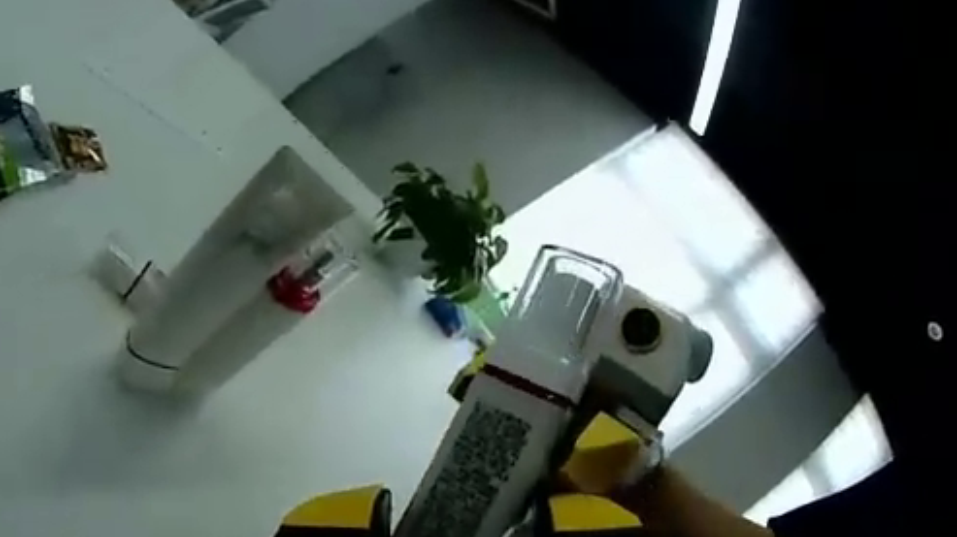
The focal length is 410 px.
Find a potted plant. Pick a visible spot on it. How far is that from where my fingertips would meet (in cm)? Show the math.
Where the fingertips would meet: at (451, 463), depth ≈ 12.4 cm
Potted plant: at (449, 227), depth ≈ 100.6 cm
Forward = object depth - fingertip depth = 100.6 - 12.4 = 88.2 cm
Right of the fingertips ≈ -2.4 cm
Down from the fingertips ≈ -24.3 cm
Total distance = √(forward² + right² + down²) = √(88.2² + (-2.4)² + (-24.3)²) = 91.5 cm
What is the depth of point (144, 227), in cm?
28.7
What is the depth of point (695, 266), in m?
2.291
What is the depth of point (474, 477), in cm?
9.8
